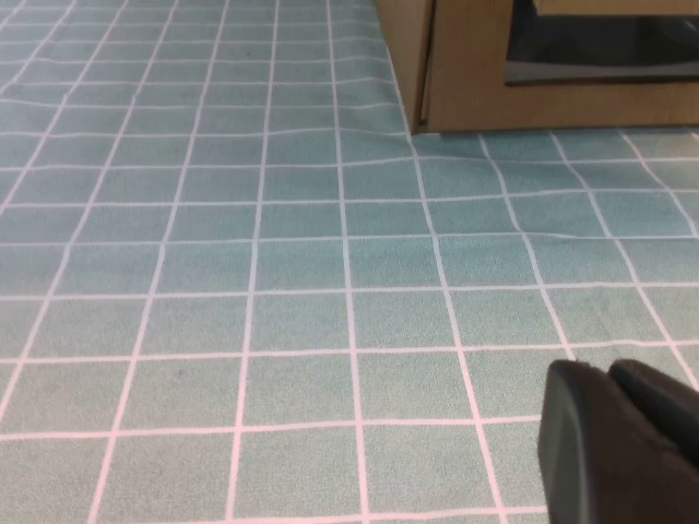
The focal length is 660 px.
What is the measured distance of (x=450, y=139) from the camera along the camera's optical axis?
0.437 metres

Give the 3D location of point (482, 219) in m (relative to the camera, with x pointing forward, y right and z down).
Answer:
(0.367, 0.072, -0.027)

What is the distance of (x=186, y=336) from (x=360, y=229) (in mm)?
113

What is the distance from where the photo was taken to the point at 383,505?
0.235 meters

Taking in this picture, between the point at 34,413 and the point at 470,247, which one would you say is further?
the point at 470,247

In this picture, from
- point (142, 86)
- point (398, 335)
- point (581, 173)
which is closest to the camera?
point (398, 335)

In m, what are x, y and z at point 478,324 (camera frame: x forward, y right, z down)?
(0.304, 0.058, 0.026)

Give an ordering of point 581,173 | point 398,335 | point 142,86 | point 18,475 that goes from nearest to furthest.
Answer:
point 18,475, point 398,335, point 581,173, point 142,86

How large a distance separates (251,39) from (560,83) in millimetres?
276

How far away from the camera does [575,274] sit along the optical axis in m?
0.331

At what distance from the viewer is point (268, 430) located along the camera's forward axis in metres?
0.259

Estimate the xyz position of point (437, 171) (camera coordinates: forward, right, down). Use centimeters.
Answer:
(40.5, 5.2, -5.9)

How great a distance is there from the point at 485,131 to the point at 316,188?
129 mm

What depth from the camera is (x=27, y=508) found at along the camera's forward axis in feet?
0.769

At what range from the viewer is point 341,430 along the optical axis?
0.850 feet

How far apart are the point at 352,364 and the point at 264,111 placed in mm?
245

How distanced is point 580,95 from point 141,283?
0.290m

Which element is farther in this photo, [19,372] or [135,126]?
[135,126]

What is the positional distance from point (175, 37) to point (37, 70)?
0.115m

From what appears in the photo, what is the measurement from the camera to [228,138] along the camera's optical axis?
1.436 ft

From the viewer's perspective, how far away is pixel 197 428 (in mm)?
260

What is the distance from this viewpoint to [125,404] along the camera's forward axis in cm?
26.9

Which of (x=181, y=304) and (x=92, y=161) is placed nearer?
(x=181, y=304)
